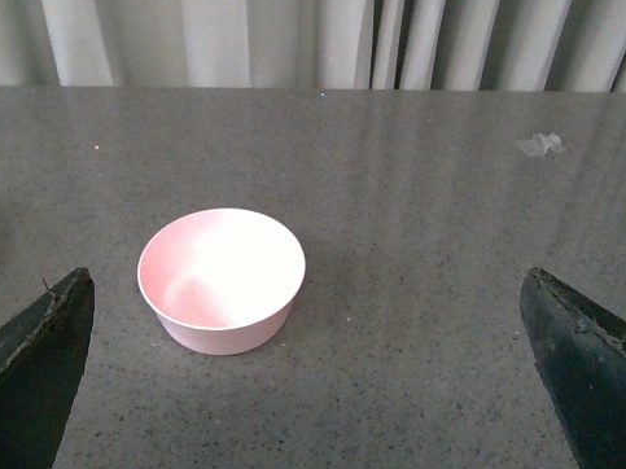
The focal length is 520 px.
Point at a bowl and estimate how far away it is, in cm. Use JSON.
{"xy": [222, 284], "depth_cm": 40.9}
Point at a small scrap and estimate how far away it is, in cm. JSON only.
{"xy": [539, 143], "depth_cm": 59.8}
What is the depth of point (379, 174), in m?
0.54
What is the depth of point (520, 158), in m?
0.57
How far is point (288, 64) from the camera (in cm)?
70.7
